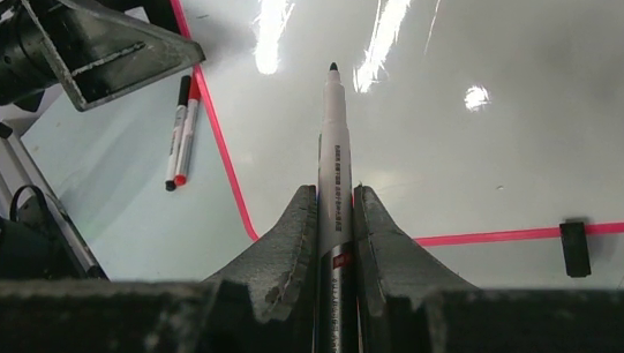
<question>What's the 3D distance the surface at [231, 92] to the surface at [19, 80]?</question>
<answer>149 millimeters</answer>
<question>quick check: the surface at [527, 102] or the surface at [622, 331] closer to cam?</question>
<answer>the surface at [622, 331]</answer>
<question>Which one is closer to the lens, the surface at [305, 249] or the surface at [231, 92], in this image?</question>
<answer>the surface at [305, 249]</answer>
